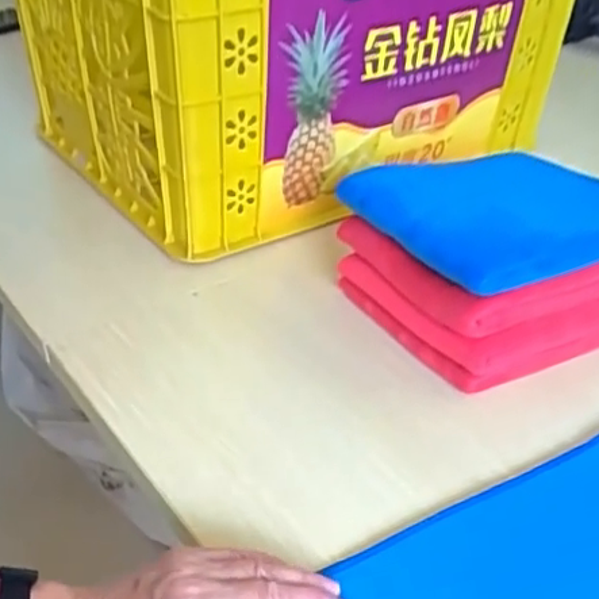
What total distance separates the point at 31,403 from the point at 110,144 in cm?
86.0

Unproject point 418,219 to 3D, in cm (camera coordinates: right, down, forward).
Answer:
(8.5, -5.1, 58.7)

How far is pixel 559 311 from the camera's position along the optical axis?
1.891 ft

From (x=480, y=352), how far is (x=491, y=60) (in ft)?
1.406

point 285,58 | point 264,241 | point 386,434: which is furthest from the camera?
point 264,241

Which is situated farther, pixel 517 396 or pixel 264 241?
pixel 264 241

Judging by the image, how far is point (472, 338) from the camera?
545mm

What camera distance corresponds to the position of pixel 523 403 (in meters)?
0.561

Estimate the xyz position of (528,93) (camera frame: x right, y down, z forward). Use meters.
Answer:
(0.255, -0.218, 0.956)

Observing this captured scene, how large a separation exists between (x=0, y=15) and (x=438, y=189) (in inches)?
45.78

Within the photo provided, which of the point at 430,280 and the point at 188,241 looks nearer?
the point at 430,280

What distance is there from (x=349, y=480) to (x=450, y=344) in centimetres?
13.5

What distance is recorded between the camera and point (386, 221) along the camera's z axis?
59.2 centimetres

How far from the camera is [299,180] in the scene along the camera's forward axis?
0.753 metres

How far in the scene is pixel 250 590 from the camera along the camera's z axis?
0.364 meters

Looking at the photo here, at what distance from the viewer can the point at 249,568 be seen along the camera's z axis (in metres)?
0.378

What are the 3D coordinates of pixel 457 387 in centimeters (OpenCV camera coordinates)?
(11.7, 6.9, 57.2)

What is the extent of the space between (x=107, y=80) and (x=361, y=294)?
0.303m

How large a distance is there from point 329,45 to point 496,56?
247 millimetres

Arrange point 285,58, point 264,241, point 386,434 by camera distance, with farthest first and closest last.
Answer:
point 264,241 > point 285,58 > point 386,434

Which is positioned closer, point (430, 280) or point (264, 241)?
point (430, 280)

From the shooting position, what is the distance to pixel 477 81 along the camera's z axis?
0.864 metres

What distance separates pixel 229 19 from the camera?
66.3 centimetres
